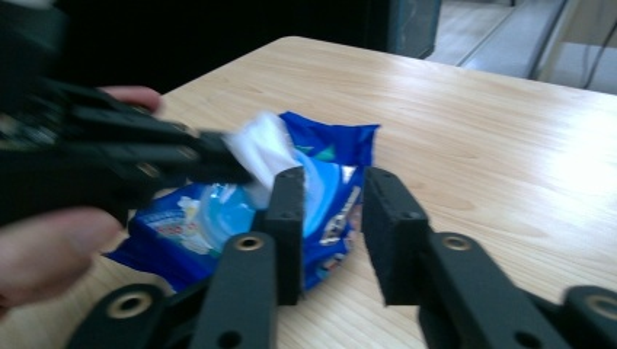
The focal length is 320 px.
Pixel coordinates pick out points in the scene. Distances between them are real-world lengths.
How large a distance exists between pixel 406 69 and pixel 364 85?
74 mm

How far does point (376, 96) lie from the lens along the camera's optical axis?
39.3cm

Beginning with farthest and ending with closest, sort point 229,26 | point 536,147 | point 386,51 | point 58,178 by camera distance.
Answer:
point 386,51 > point 229,26 > point 536,147 > point 58,178

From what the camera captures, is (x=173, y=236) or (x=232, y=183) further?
(x=173, y=236)

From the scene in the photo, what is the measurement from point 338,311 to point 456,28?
263.8 cm

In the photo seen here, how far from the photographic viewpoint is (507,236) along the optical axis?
0.745 feet

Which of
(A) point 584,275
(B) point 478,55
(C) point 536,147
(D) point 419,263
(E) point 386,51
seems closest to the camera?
(D) point 419,263

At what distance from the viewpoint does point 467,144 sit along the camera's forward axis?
12.10 inches

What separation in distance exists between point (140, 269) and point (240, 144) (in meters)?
0.105

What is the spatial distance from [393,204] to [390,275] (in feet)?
0.059

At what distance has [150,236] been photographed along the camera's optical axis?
197 mm

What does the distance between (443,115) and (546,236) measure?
0.550 ft

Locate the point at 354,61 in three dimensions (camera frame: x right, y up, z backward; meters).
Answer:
(0.070, 0.169, -0.475)

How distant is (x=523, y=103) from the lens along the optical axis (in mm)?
352

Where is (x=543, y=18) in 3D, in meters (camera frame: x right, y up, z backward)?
(1.736, 1.150, -2.308)

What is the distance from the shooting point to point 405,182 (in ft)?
0.910

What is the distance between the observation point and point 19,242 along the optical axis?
103mm

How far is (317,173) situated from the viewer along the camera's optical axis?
254mm

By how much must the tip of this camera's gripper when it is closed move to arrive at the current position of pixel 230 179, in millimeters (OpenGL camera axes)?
(-51, 4, -61)

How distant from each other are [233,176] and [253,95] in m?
0.276

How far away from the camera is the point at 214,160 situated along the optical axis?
0.538 feet

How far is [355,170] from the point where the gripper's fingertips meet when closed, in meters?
0.145

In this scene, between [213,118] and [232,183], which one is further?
[213,118]

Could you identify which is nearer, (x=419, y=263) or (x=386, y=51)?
(x=419, y=263)

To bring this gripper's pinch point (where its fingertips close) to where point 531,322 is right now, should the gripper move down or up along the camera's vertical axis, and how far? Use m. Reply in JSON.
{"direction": "down", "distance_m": 0.017}

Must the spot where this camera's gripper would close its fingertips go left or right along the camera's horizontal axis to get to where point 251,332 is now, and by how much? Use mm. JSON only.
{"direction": "left", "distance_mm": 17}

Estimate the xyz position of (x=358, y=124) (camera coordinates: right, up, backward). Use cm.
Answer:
(5.7, 5.6, -35.2)
